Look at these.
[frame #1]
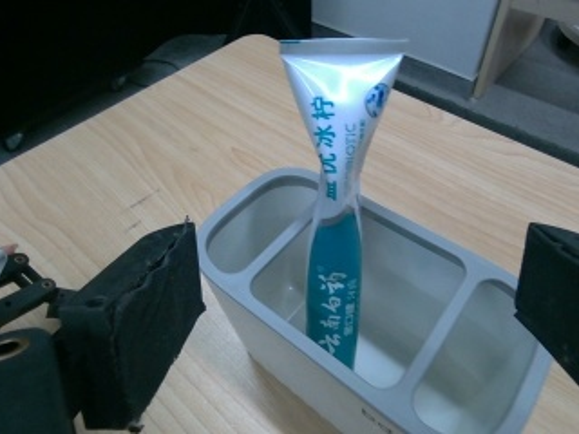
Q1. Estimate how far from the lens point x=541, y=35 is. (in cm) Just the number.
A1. 163.7

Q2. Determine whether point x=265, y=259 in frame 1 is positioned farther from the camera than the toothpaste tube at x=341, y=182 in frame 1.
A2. yes

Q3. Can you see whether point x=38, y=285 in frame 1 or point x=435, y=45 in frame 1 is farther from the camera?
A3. point x=435, y=45 in frame 1

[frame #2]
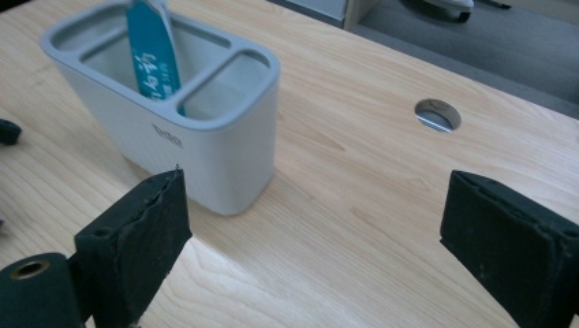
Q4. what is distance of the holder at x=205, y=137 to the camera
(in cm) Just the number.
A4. 15.4

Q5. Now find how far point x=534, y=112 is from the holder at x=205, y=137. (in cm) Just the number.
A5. 36.7

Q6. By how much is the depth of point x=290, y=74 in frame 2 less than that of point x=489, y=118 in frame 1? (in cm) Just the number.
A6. 97.0

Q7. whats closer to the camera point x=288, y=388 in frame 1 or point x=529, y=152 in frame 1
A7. point x=288, y=388 in frame 1

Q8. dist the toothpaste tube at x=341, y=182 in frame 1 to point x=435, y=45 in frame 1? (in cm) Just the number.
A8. 142.2

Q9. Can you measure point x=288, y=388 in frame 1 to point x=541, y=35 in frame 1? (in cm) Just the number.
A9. 200.9

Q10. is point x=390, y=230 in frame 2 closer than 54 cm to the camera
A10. yes

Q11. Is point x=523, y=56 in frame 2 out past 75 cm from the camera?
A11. yes

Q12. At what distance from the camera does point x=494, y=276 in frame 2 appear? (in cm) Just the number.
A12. 7.4

